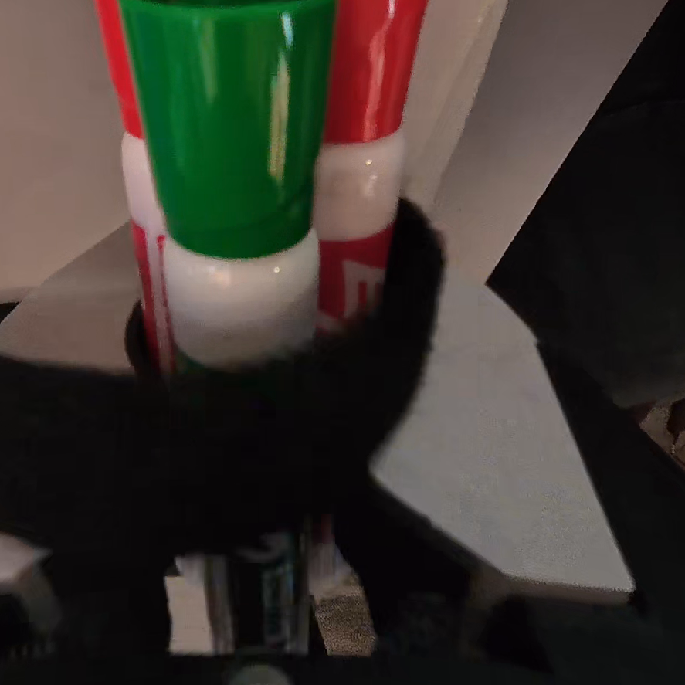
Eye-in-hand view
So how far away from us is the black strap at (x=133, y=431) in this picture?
7.0 cm

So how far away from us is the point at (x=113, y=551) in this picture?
6.8 cm

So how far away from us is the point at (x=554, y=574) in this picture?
7.0 cm

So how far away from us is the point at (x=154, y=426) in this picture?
7.0 cm

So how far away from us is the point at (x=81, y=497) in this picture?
6.7 cm

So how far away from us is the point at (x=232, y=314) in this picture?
6.4 cm

